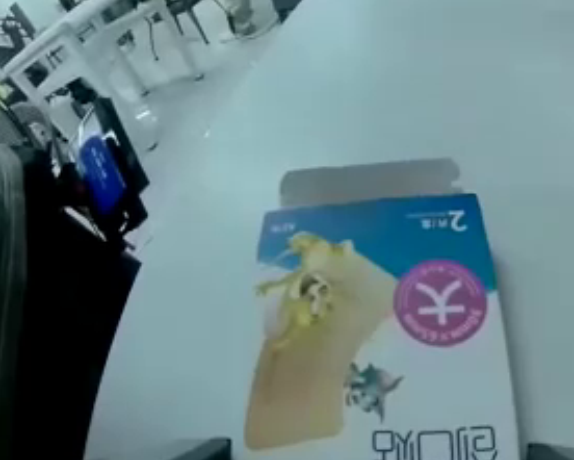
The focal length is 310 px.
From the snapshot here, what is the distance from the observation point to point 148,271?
20.6 cm

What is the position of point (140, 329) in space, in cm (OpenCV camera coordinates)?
(-8.8, 5.5, 17.9)

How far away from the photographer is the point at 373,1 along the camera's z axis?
40.5cm

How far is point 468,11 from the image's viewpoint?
300 mm

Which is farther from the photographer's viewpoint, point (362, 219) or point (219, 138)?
point (219, 138)

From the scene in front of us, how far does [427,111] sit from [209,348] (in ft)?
0.657

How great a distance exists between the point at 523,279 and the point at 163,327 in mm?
186

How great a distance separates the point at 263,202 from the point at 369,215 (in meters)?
0.104

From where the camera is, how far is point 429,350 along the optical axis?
0.249 ft

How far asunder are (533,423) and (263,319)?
0.104 meters

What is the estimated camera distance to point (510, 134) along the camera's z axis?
0.162m

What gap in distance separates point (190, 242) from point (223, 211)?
29 millimetres

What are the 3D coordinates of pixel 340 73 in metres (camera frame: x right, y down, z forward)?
(0.042, -0.142, 0.277)

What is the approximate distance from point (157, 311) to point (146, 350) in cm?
2.4

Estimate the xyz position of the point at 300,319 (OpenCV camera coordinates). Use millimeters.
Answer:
(4, 27, 95)

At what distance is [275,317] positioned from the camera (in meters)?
0.098

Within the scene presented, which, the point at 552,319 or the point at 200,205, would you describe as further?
the point at 200,205

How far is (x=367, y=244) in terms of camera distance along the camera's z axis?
10.1cm

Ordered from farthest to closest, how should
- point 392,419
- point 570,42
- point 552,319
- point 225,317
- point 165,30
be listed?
point 165,30 → point 570,42 → point 225,317 → point 552,319 → point 392,419

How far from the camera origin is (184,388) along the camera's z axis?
0.145 metres

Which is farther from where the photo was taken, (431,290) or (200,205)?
(200,205)

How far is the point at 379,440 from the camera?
66 millimetres

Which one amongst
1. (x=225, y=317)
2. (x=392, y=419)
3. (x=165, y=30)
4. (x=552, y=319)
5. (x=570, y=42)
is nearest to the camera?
(x=392, y=419)
